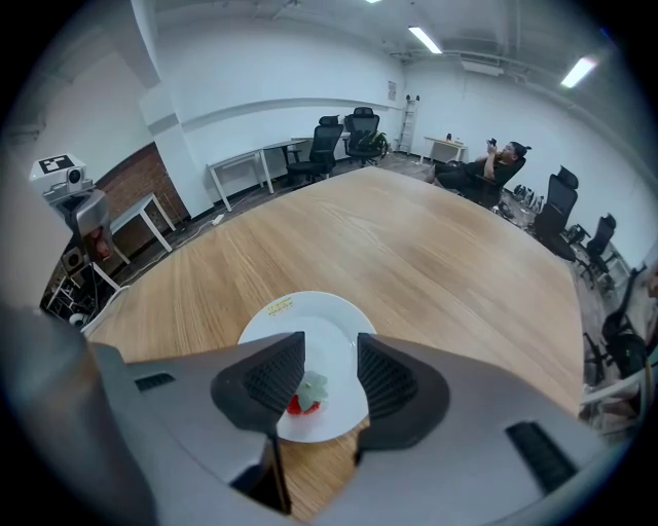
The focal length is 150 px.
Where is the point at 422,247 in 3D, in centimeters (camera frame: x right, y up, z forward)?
(16.4, 2.3, 25.3)

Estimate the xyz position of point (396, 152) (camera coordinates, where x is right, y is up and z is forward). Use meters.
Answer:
(2.208, 3.609, 4.355)

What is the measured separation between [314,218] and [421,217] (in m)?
0.242

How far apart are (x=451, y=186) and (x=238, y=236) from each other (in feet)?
6.369

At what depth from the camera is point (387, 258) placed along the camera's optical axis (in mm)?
241

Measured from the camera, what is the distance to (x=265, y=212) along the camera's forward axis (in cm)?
37.4

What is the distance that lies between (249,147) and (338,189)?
277.2 cm

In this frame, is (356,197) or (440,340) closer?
(440,340)

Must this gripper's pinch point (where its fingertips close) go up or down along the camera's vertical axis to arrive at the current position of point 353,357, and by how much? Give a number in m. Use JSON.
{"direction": "down", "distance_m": 0.052}

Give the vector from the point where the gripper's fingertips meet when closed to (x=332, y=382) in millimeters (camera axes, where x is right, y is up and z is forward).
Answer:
(9, -73, 28)

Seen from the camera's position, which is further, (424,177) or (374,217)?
(424,177)

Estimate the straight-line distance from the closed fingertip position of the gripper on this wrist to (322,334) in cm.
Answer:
7.1

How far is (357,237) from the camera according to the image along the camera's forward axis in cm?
27.9

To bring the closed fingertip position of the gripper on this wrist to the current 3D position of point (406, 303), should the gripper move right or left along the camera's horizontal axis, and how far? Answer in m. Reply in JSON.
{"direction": "right", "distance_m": 0.106}

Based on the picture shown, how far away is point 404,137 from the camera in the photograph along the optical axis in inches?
154.74

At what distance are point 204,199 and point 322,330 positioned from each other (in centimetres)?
287.6

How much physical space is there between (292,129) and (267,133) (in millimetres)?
485

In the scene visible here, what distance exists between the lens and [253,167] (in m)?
2.361

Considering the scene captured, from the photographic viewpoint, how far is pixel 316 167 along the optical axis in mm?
1790

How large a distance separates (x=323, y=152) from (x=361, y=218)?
1765 millimetres

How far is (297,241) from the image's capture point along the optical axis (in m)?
0.283

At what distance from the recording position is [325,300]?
0.627ft

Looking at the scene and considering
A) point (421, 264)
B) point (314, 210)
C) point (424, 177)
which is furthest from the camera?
point (424, 177)

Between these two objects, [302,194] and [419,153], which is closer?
[302,194]

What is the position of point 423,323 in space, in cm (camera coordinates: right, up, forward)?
(11.3, -7.7, 16.6)

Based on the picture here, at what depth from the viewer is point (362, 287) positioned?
0.686 feet

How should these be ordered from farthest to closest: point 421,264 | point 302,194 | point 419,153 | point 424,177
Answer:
point 419,153
point 424,177
point 302,194
point 421,264
